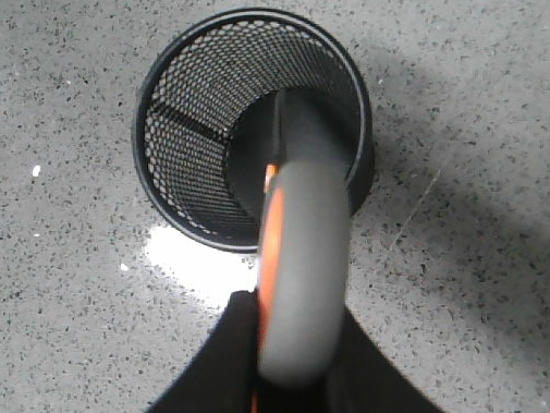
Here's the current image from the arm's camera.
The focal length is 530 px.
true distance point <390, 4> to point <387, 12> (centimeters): 0.4
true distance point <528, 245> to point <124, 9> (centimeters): 25.5
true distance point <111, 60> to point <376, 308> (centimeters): 20.4
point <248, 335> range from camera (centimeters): 9.3
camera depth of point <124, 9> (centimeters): 31.1
